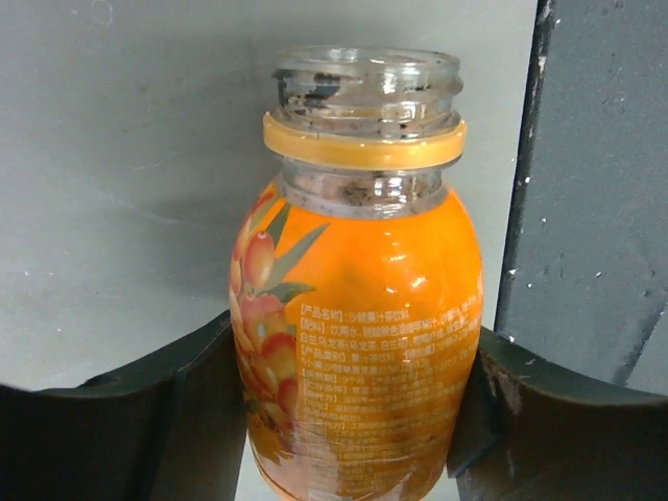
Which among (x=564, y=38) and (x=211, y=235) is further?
(x=211, y=235)

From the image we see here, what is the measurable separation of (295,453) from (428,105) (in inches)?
3.26

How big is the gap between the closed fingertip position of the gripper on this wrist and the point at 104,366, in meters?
0.103

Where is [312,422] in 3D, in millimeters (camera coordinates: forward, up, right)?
(90, -38, -6)

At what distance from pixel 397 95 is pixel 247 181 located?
0.059m

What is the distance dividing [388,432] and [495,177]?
0.080 m

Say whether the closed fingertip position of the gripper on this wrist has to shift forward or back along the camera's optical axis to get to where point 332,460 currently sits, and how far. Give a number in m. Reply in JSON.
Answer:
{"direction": "back", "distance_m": 0.055}

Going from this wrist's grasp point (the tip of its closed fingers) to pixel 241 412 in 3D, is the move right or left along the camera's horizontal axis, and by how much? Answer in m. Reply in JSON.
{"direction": "left", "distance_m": 0.026}

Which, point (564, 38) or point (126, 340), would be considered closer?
point (564, 38)

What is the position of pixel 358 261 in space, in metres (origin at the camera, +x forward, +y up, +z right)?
(0.079, -0.002, 0.004)

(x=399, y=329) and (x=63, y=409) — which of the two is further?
(x=399, y=329)

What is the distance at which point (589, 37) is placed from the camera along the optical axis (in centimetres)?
10.0

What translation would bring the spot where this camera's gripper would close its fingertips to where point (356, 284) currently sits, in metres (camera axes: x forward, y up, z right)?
(-0.071, 0.013, 0.002)

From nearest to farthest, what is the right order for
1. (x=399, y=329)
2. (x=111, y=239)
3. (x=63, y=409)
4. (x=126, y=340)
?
(x=63, y=409), (x=399, y=329), (x=111, y=239), (x=126, y=340)

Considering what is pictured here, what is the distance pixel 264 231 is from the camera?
86 mm

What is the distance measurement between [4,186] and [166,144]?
5.0 cm

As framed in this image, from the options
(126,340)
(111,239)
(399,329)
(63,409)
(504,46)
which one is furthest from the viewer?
(126,340)

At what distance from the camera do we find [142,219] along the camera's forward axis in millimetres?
126

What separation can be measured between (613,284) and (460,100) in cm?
9.7

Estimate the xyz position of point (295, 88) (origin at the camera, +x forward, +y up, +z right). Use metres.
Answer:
(0.079, 0.032, -0.008)

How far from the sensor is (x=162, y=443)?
0.198 ft

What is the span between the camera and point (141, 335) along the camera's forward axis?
15.7 centimetres

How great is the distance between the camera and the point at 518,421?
0.058 metres

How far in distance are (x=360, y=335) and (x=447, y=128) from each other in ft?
0.147

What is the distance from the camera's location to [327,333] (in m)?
0.081

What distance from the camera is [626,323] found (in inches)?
6.44

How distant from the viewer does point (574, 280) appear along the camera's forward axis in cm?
14.9
